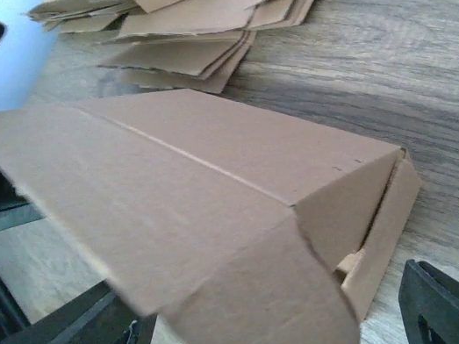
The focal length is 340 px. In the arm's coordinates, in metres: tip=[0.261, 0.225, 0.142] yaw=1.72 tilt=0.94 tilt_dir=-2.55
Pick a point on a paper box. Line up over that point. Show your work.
Paper box: pixel (219, 211)
Spot straight below the gripper: (279, 281)
Error right in the picture ≈ -0.014 m
Error up in the picture ≈ 0.019 m
Picture right, in the arm's axes = (cos(yaw), sin(yaw)) = (cos(1.72), sin(1.72)) = (-0.149, 0.989)
Picture up, in the arm's axes = (-sin(yaw), cos(yaw)) = (-0.989, -0.149)
Move = error right × picture right + error up × picture up = -0.014 × (-0.149, 0.989) + 0.019 × (-0.989, -0.149) = (-0.017, -0.017) m
Goal = tip + move = (0.261, 0.225) + (-0.017, -0.017) = (0.244, 0.208) m
Length of the move = √((-0.017)² + (-0.017)²) = 0.024 m
Already lined up (within 0.02 m)? 0.024 ≥ 0.02, so no
